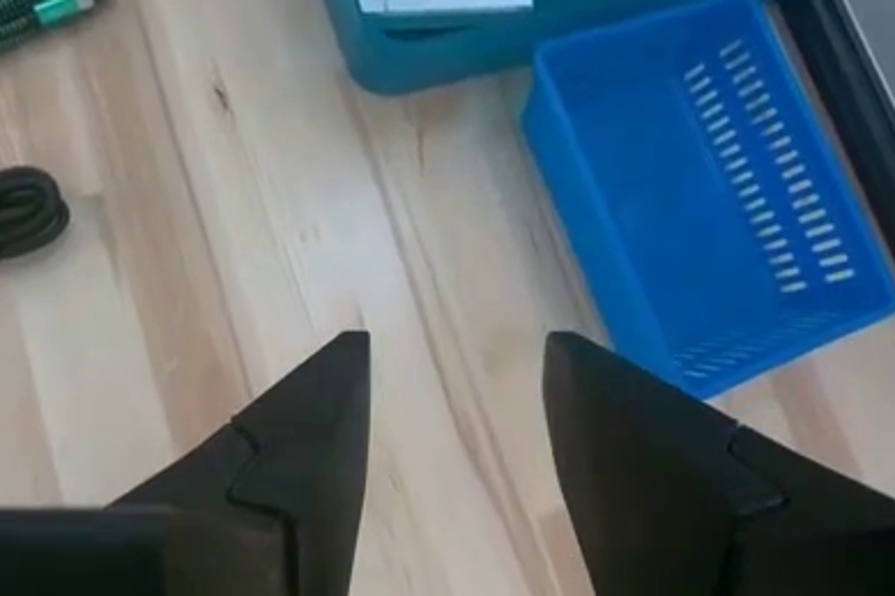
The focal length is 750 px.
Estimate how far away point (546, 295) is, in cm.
34.0
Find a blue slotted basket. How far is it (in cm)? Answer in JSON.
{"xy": [732, 192], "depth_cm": 36.0}
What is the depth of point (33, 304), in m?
0.30
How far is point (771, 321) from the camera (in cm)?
34.3
